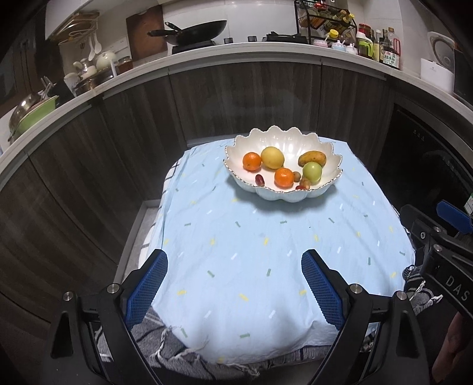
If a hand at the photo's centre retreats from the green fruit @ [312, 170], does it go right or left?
left

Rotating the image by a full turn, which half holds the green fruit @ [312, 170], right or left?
right

